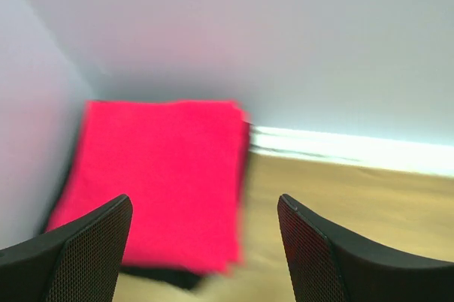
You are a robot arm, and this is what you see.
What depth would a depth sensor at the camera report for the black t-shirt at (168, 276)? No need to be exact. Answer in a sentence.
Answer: From the lens, the black t-shirt at (168, 276) is about 37 centimetres away.
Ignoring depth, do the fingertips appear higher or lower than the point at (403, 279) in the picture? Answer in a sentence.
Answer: In the picture, the fingertips appear higher than the point at (403, 279).
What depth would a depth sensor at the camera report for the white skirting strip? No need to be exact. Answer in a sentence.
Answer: From the lens, the white skirting strip is about 44 centimetres away.
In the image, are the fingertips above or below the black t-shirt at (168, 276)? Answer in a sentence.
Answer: In the image, the fingertips are above the black t-shirt at (168, 276).
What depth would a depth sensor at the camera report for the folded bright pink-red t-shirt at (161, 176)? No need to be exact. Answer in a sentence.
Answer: From the lens, the folded bright pink-red t-shirt at (161, 176) is about 36 centimetres away.
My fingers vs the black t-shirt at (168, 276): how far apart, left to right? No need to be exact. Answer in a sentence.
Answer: I need to move sideways to line up with the black t-shirt at (168, 276), and the move is 5 centimetres to the left.
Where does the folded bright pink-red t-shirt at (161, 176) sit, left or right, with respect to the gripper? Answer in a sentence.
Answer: For alignment with the folded bright pink-red t-shirt at (161, 176), the direction of travel is left.
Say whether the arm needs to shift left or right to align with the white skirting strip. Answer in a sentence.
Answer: In the photo, the white skirting strip is found to the right of the gripper.
